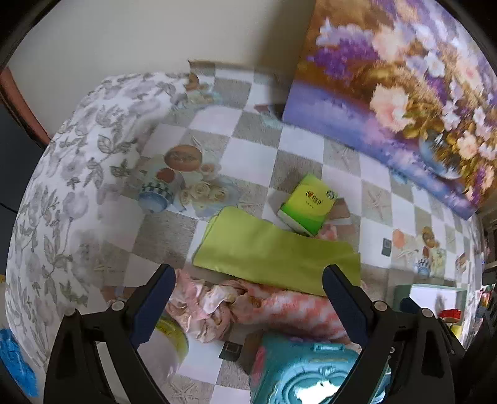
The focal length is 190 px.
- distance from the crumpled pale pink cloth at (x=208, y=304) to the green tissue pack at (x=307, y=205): 14.2 cm.
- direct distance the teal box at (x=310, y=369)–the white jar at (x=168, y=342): 10.8 cm.
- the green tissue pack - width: 5.0 cm.
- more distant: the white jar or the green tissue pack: The green tissue pack.
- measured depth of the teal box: 9.3 cm.
